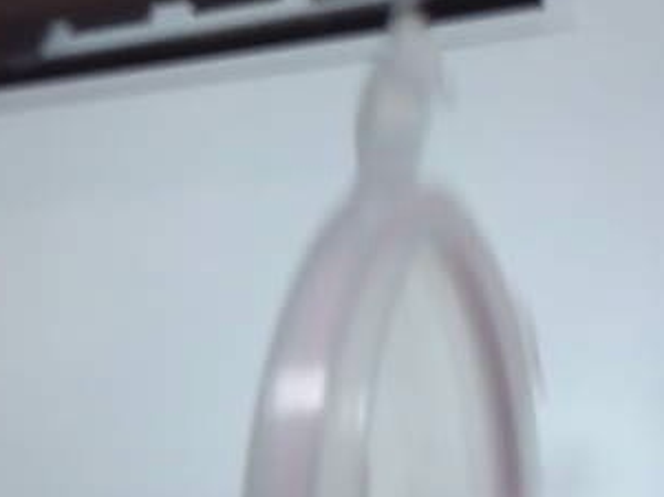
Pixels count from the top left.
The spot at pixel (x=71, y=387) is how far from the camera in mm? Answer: 344
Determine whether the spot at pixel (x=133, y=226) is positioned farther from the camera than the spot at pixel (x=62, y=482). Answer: yes
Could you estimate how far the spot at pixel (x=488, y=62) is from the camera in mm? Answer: 379
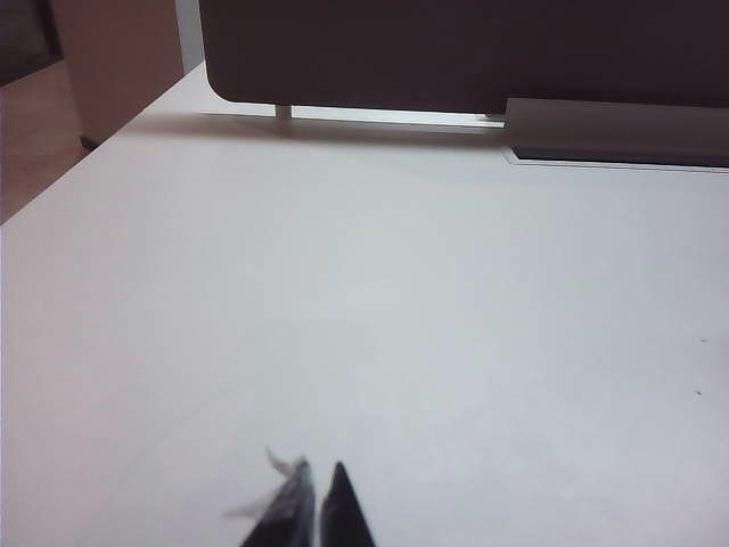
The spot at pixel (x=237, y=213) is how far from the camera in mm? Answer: 504
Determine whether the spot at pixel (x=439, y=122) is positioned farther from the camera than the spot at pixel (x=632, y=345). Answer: yes
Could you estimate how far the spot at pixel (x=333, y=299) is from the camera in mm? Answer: 390
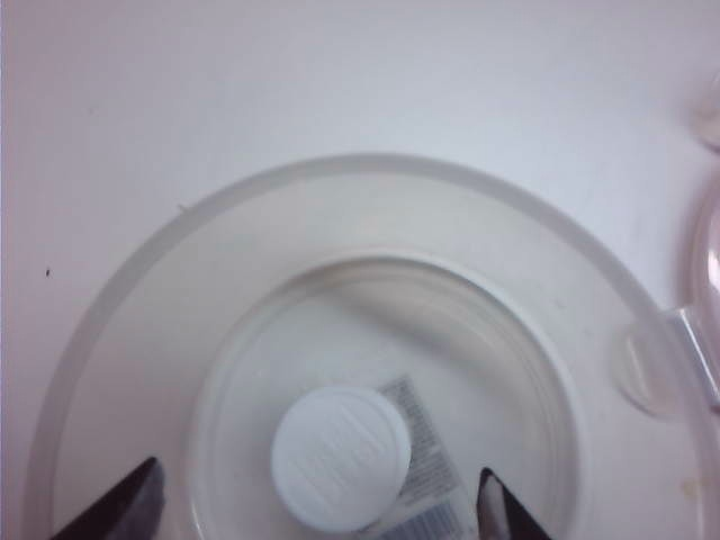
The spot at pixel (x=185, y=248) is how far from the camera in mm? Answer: 211
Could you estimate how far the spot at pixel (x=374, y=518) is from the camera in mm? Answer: 116
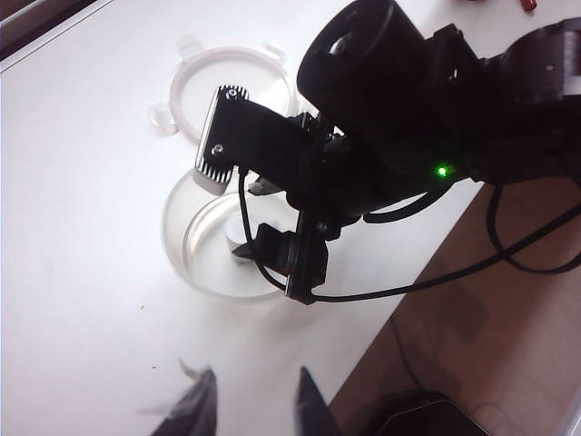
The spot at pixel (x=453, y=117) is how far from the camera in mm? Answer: 195
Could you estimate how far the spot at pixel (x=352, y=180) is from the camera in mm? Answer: 258
